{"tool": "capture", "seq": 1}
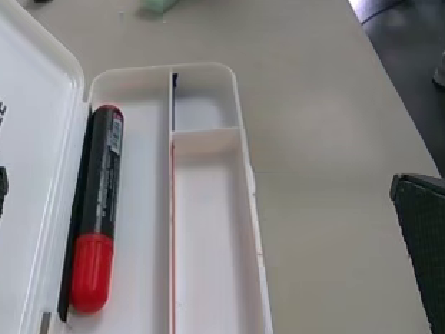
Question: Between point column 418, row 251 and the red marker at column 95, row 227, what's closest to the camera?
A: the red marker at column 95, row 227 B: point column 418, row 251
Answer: B: point column 418, row 251

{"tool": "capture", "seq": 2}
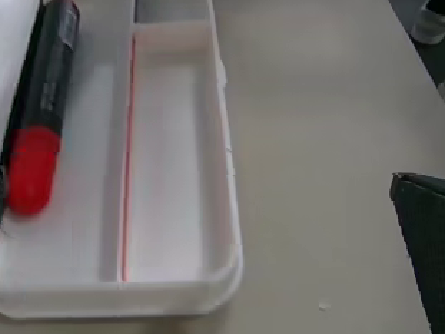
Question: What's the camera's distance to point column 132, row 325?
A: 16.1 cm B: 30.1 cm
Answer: A: 16.1 cm

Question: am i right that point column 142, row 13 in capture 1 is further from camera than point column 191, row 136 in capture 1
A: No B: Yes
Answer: B: Yes

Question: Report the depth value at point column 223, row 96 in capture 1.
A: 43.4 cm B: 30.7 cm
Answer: B: 30.7 cm

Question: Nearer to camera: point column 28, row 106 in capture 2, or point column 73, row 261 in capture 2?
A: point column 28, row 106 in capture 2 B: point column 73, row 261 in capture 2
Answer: B: point column 73, row 261 in capture 2

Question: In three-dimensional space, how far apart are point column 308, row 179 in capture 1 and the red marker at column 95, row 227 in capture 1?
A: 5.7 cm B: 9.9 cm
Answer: B: 9.9 cm

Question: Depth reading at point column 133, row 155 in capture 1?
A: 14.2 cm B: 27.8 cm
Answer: B: 27.8 cm

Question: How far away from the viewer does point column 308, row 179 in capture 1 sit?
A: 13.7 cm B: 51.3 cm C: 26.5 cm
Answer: C: 26.5 cm

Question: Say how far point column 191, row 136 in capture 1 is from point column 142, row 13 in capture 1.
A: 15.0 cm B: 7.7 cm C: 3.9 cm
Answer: A: 15.0 cm

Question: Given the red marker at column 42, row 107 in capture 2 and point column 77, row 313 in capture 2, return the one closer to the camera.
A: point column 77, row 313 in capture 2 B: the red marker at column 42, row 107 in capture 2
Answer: A: point column 77, row 313 in capture 2

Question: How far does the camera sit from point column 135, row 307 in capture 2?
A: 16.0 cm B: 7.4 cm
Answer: A: 16.0 cm

